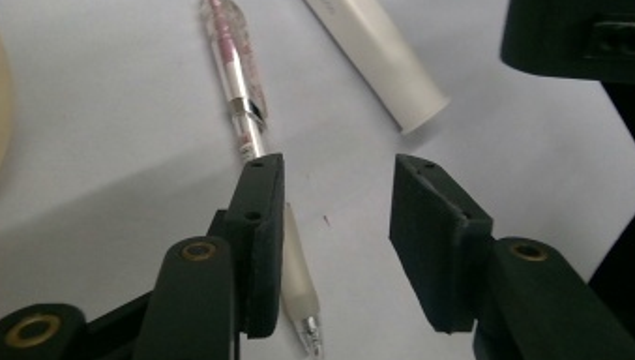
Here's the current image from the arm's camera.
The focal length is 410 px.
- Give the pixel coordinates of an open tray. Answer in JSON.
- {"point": null}
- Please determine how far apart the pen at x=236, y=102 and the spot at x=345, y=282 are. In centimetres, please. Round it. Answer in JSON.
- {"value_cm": 8}
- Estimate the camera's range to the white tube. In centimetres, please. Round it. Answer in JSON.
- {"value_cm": 18}
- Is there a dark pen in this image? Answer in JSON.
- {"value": false}
